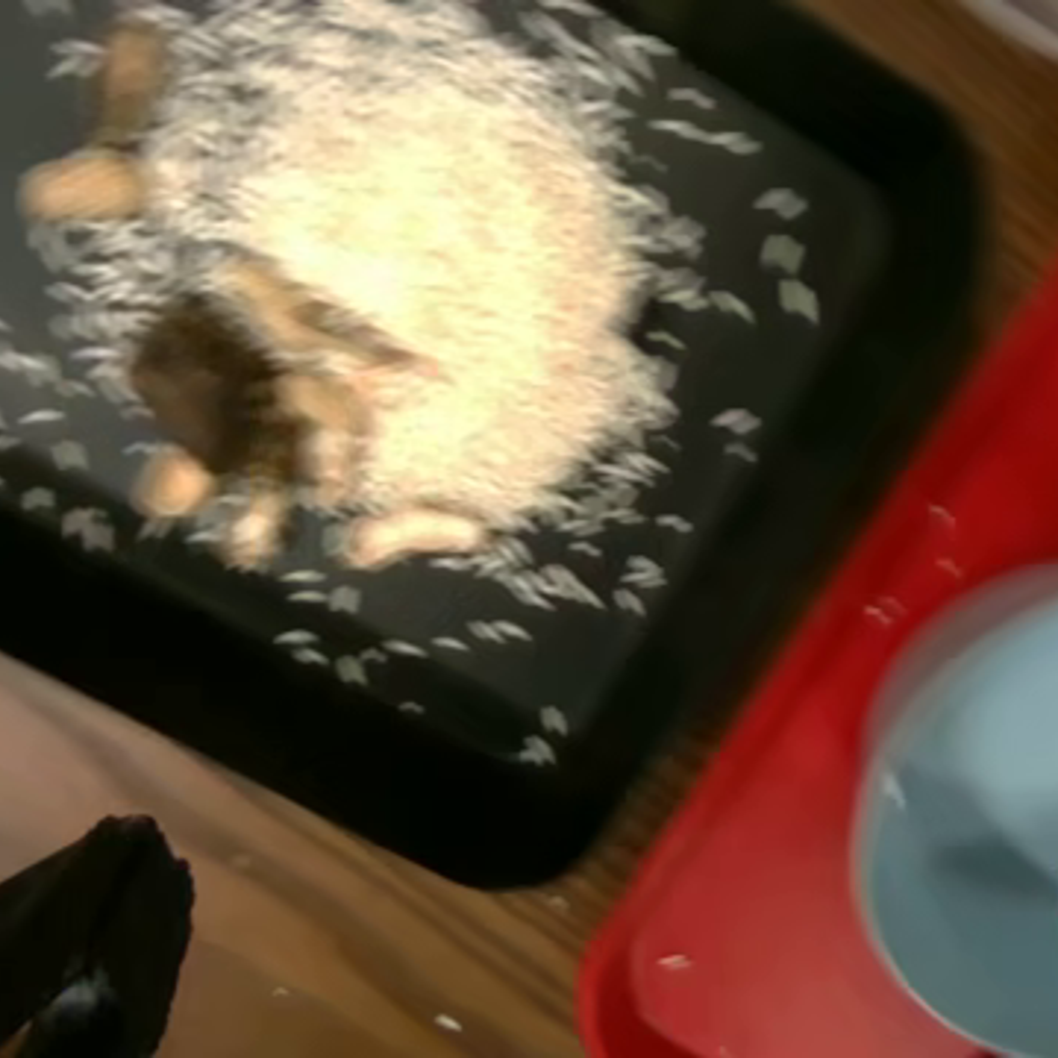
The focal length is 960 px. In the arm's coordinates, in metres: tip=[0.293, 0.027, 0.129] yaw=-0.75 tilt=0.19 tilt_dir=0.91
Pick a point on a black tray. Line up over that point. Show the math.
Black tray: pixel (139, 621)
Where the gripper would land: (635, 521)
Offset right in the image ≈ -0.118 m
Offset up in the image ≈ -0.024 m
Image right, in the arm's axes = (cos(yaw), sin(yaw)) = (cos(-0.75), sin(-0.75)) = (0.732, -0.682)
Image up, in the arm's axes = (-sin(yaw), cos(yaw)) = (0.682, 0.732)
Move = offset right × image right + offset up × image up = -0.118 × (0.732, -0.682) + (-0.024) × (0.682, 0.732) = (-0.103, 0.063) m
Goal = tip + move = (0.293, 0.027) + (-0.103, 0.063) = (0.190, 0.090) m
Length of the move = √((-0.103)² + 0.063²) = 0.121 m
Lined up before moving (within 0.02 m)? 0.121 ≥ 0.02, so no
